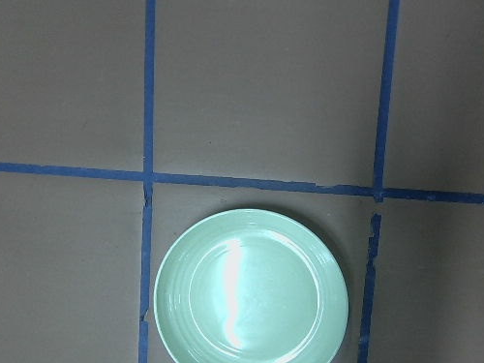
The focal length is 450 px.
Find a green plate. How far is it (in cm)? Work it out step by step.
Pixel: (251, 302)
Edges: (154, 304), (347, 304)
Apparent size = 347 - 154 = 193 px
Actual size ≈ 20.6 cm
Depth = focal length * actual size / apparent size = 450 * 20.6 / 193 = 48.0 cm
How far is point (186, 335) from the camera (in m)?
0.491
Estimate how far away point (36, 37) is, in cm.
47.1
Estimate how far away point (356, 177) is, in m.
0.461
